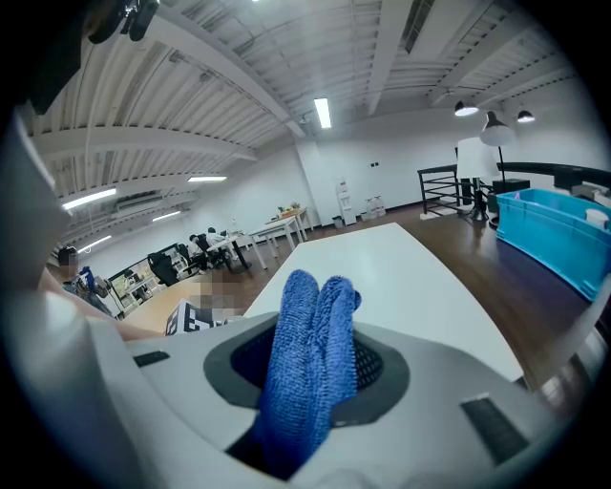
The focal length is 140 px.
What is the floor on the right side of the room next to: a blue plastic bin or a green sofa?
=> The floor on the right is next to a blue plastic bin.
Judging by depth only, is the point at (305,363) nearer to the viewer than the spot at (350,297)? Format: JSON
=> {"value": true}
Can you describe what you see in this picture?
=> A wide-angle view of a bright, open workspace with white tables, a wooden floor, a white beamed ceiling, and two blue textured fingers in the foreground.
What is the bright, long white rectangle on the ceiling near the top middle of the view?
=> A ceiling light
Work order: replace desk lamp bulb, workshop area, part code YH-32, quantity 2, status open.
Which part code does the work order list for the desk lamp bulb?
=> The work order lists part code YH-32.
